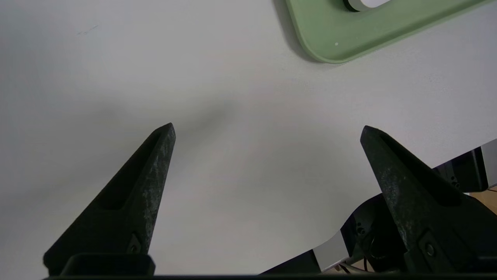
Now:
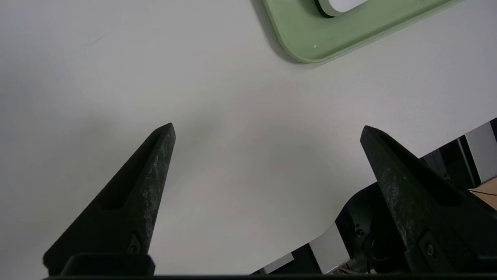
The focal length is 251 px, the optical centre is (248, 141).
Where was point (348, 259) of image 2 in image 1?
[347, 258]
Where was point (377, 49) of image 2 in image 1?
[403, 49]
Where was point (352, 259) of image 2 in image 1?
[350, 257]
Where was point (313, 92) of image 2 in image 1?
[329, 95]
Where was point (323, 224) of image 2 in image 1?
[328, 231]
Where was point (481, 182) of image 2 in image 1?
[488, 186]
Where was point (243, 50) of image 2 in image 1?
[256, 45]
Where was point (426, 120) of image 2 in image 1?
[445, 129]
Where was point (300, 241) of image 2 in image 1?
[303, 247]
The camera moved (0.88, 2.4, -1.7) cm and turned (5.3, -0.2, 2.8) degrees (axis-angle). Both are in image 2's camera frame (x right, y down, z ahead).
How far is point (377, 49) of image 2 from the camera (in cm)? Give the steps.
Match in image 1: (403, 49)
Lens distortion: small
Without the rotation = (403, 49) rotated by (-5.3, 0.2, -2.8) degrees = (396, 67)
Shift in x = 396 - 377 = 19 px
Pixels from centre = 396 - 248 = 148 px
Depth = (focal length * move right - pixels from centre * move ahead) / shift = (251 * 0.88 - 148 * (-1.7)) / 19 = (220.88 - (-251.6)) / 19 = 472.48 / 19 = 24.9 cm
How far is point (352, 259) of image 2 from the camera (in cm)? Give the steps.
Match in image 1: (350, 257)
Lens distortion: small
Without the rotation = (350, 257) rotated by (-5.3, 0.2, -2.8) degrees = (362, 281)
Shift in y = 281 - 259 = 22 px
Pixels from centre = 281 - 141 = 140 px
Depth = (focal length * move down - pixels from centre * move ahead) / shift = (251 * 2.4 - 140 * (-1.7)) / 22 = (602.4 - (-238)) / 22 = 840.4 / 22 = 38.2 cm
